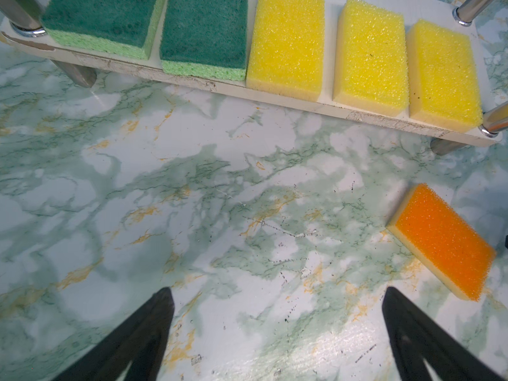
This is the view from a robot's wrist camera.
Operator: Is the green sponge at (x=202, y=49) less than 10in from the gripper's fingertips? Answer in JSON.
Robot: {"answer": true}
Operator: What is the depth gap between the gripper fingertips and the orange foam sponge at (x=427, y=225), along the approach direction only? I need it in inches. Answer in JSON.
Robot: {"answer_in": 5.3}
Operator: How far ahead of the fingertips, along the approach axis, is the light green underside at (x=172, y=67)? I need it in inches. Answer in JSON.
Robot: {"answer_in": 5.5}
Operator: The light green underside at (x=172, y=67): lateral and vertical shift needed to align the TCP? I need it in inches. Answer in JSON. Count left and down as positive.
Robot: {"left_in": 3.4, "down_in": -3.2}
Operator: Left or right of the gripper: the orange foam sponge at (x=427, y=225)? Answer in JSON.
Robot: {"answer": "right"}
